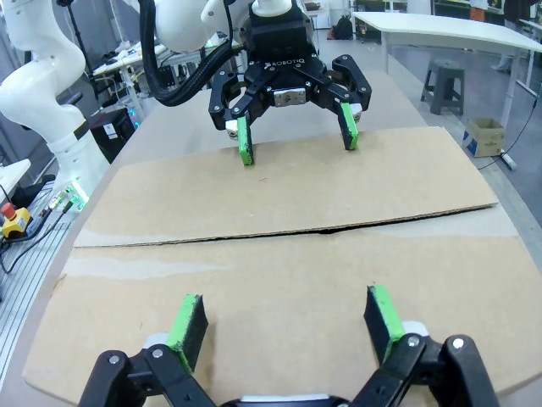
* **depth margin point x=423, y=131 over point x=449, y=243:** 3.9 inches
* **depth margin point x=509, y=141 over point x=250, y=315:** 61.8 inches
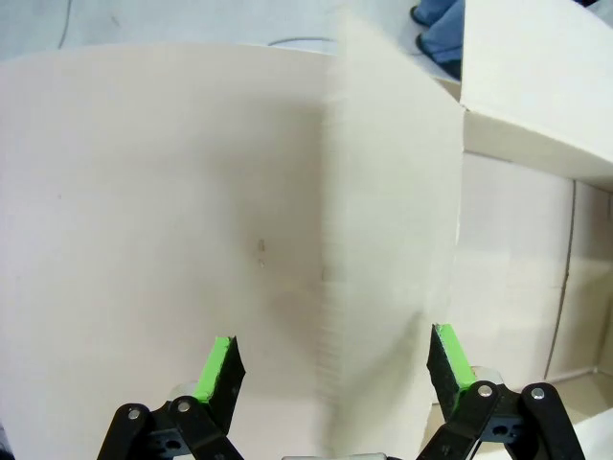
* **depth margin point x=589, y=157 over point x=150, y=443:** 5.1 inches
